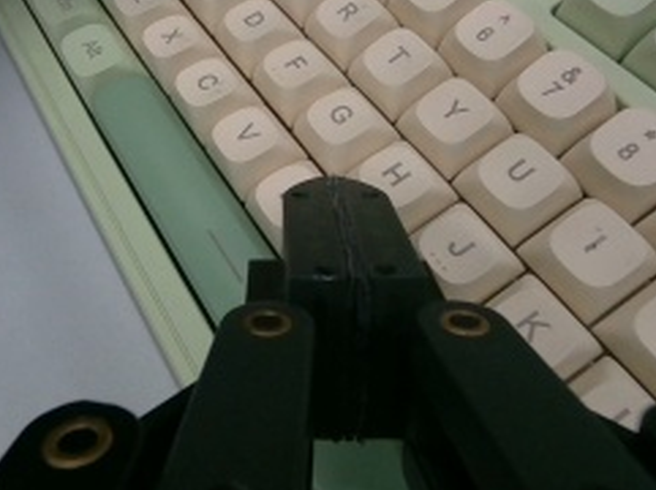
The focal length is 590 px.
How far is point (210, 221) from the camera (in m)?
0.123
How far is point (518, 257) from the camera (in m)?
0.114
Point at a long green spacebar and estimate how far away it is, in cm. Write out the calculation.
Position in the image: (210, 235)
Edge pixels: (148, 208), (213, 168)
Size in the image = sqrt((213 - 148)^2 + (208 - 168)^2) = 76 px
Actual size: about 1.7 cm
Depth = focal length * actual size / size in the image = 590 * 1.7 / 76 = 13.2 cm
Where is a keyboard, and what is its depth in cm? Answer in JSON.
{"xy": [379, 23], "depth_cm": 13.8}
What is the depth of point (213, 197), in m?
0.127
